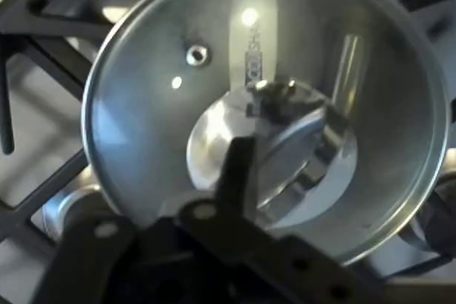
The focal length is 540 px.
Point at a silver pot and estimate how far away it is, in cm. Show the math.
Pixel: (268, 49)
Edge pixels: (92, 68), (446, 133)
Size in the image = √((446 - 92)² + (133 - 68)²) = 360 px
Real size ≈ 16.4 cm
Depth = focal length · real size / size in the image = 540 · 16.4 / 360 = 24.6 cm
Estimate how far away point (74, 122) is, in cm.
41.9
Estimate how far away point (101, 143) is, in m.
0.247
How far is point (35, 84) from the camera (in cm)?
39.9
